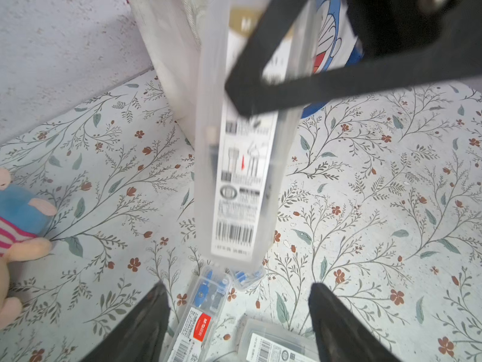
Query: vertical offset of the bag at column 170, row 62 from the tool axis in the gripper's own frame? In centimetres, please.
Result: 9 centimetres up.
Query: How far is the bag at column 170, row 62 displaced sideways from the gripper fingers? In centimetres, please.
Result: 10 centimetres to the left.
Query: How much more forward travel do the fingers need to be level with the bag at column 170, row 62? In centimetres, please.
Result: Around 24 centimetres.
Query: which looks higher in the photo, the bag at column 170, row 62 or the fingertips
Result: The bag at column 170, row 62.
